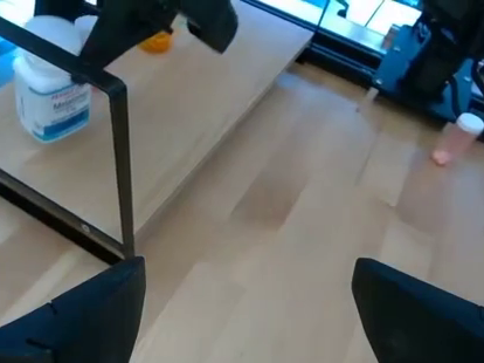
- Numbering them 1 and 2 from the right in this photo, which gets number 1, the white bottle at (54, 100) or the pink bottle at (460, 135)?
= the pink bottle
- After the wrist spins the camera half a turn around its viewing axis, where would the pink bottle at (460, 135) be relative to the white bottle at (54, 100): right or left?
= left
